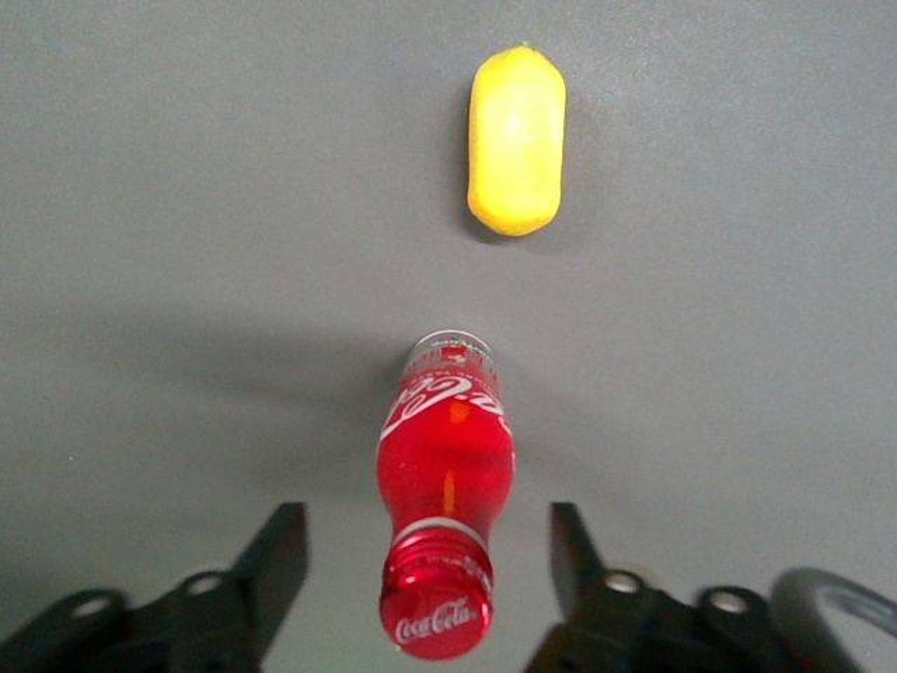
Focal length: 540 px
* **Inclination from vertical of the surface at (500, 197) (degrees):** 73
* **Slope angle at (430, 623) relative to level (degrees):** 1
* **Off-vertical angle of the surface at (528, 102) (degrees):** 84
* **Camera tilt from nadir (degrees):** 14
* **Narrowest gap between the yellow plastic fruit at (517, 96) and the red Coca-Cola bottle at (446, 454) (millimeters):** 57
